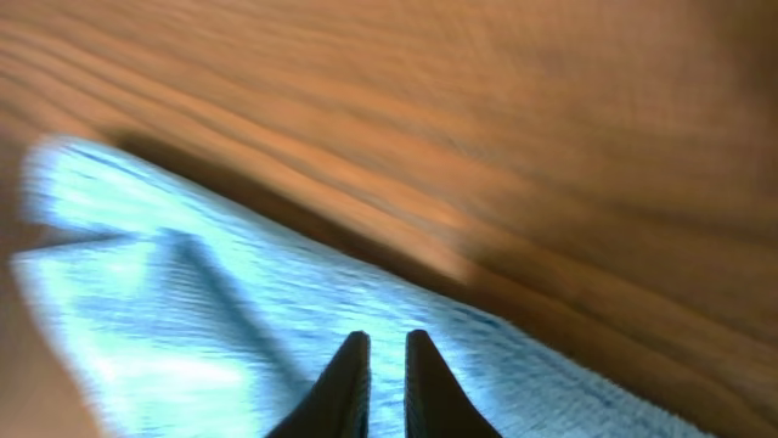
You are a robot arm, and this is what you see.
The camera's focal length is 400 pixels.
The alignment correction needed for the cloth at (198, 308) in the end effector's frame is 7.4 cm to the left and 2.7 cm down.
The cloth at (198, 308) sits 9.6 cm from the gripper's fingertips.
